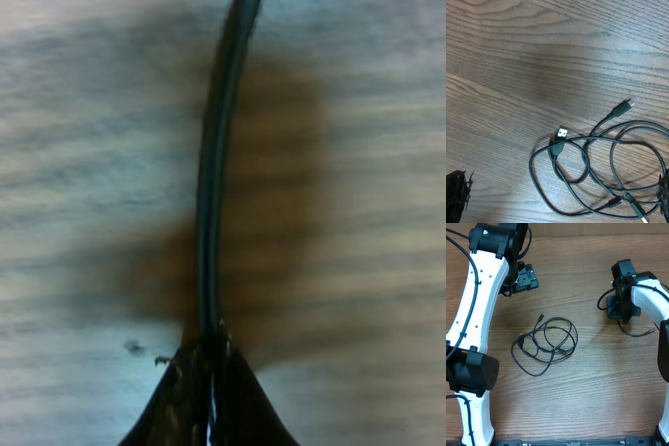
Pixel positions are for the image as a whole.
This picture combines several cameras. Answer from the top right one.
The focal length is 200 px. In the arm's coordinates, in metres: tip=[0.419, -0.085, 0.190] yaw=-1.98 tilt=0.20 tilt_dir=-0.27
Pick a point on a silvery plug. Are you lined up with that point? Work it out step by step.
Silvery plug: pixel (562, 132)
Where the gripper would land: (569, 100)
Gap right in the picture ≈ -0.010 m
Gap up in the picture ≈ -0.048 m
Picture right, in the arm's axes = (cos(yaw), sin(yaw)) = (cos(-1.98), sin(-1.98)) = (-0.398, -0.917)
Picture up, in the arm's axes = (-sin(yaw), cos(yaw)) = (0.917, -0.398)
Move = gap right × picture right + gap up × picture up = -0.010 × (-0.398, -0.917) + (-0.048) × (0.917, -0.398) = (-0.040, 0.028) m
New position = tip + move = (0.419, -0.085) + (-0.040, 0.028) = (0.379, -0.057) m
Length of the move = √((-0.040)² + 0.028²) = 0.049 m
Lined up (within 0.02 m)? 0.049 ≥ 0.02, so no
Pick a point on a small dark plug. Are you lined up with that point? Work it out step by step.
Small dark plug: pixel (624, 106)
Where the gripper would land: (569, 100)
Gap right in the picture ≈ 0.076 m
Gap up in the picture ≈ -0.006 m
Picture right, in the arm's axes = (cos(yaw), sin(yaw)) = (cos(-1.98), sin(-1.98)) = (-0.398, -0.917)
Picture up, in the arm's axes = (-sin(yaw), cos(yaw)) = (0.917, -0.398)
Move = gap right × picture right + gap up × picture up = 0.076 × (-0.398, -0.917) + (-0.006) × (0.917, -0.398) = (-0.036, -0.067) m
New position = tip + move = (0.419, -0.085) + (-0.036, -0.067) = (0.383, -0.152) m
Length of the move = √((-0.036)² + (-0.067)²) = 0.076 m
Lined up (within 0.02 m)? 0.076 ≥ 0.02, so no
